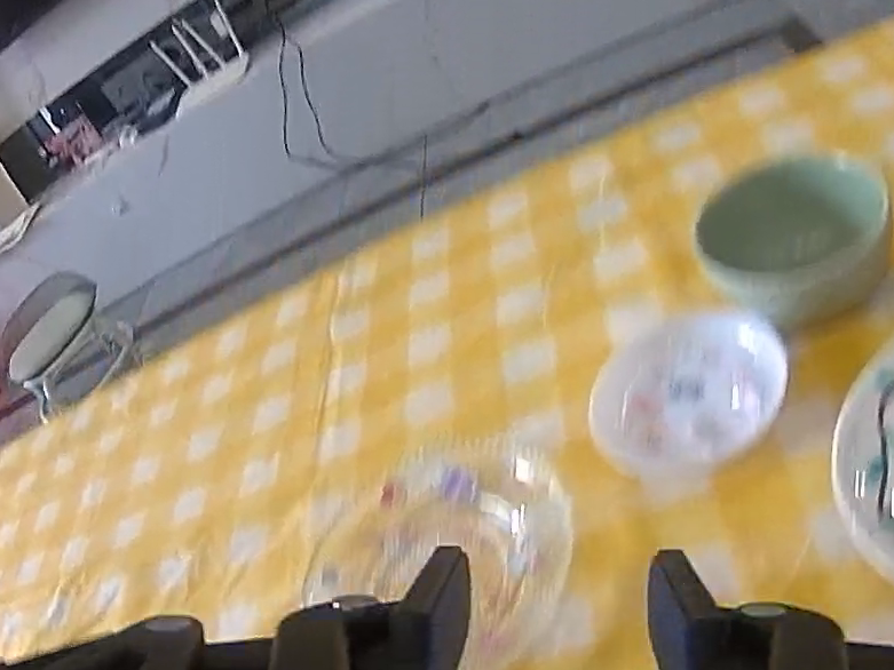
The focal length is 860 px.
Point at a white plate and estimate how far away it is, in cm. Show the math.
Location: (691, 392)
Edges: (589, 403), (786, 384)
Apparent size = sqrt((786 - 589)^2 + (403 - 384)^2) = 198 px
Physical size: about 9.2 cm
Depth = focal length * physical size / apparent size = 860 * 9.2 / 198 = 40.0 cm
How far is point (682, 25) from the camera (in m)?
1.56
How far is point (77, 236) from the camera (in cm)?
174.1
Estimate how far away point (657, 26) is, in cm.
158.7
